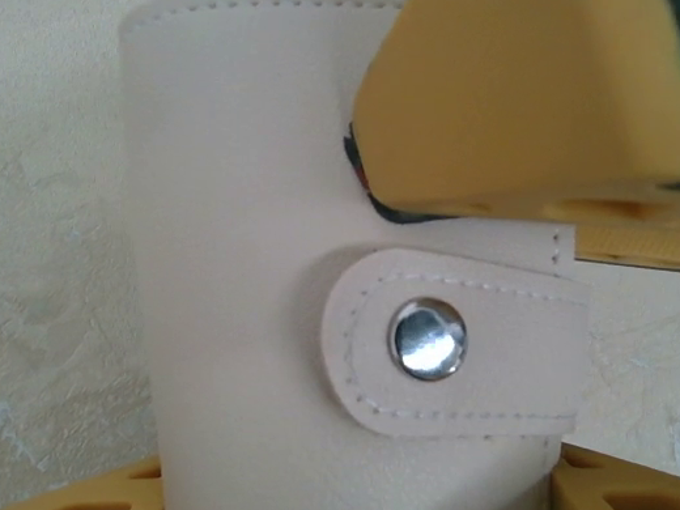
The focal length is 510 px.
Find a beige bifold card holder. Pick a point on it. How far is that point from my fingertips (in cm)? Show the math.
Where the fingertips would meet: pixel (361, 463), depth ≈ 9.4 cm
Beige bifold card holder: pixel (331, 467), depth ≈ 6.5 cm
Forward = object depth - fingertip depth = 6.5 - 9.4 = -2.9 cm
Right of the fingertips ≈ -0.4 cm
Down from the fingertips ≈ -1.0 cm
Distance = √(forward² + right² + down²) = √((-2.9)² + (-0.4)² + (-1.0)²) = 3.1 cm
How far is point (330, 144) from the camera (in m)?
0.064
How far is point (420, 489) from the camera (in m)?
0.066
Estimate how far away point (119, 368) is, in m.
0.174
